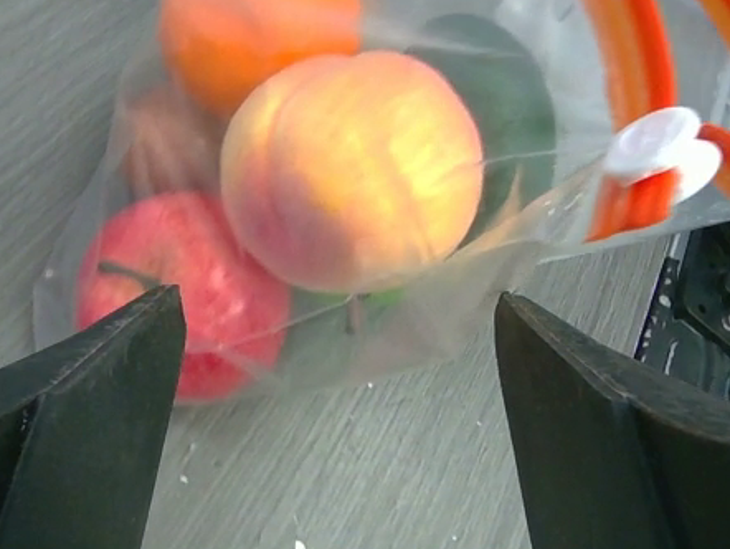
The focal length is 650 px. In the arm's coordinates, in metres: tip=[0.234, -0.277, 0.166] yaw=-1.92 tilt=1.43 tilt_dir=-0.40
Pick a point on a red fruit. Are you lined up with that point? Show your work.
Red fruit: pixel (172, 238)
Spot straight below the gripper: (211, 442)
Offset right in the image ≈ -0.034 m
Offset up in the image ≈ 0.047 m
Image right, in the arm's axes = (cos(yaw), sin(yaw)) = (cos(-1.92), sin(-1.92)) = (-0.342, -0.940)
Image up, in the arm's axes = (-sin(yaw), cos(yaw)) = (0.940, -0.342)
Move = offset right × image right + offset up × image up = -0.034 × (-0.342, -0.940) + 0.047 × (0.940, -0.342) = (0.056, 0.016) m
Goal = tip + move = (0.234, -0.277) + (0.056, 0.016) = (0.290, -0.261) m
Length of the move = √(0.056² + 0.016²) = 0.058 m
Lined up (within 0.02 m)? 0.058 ≥ 0.02, so no
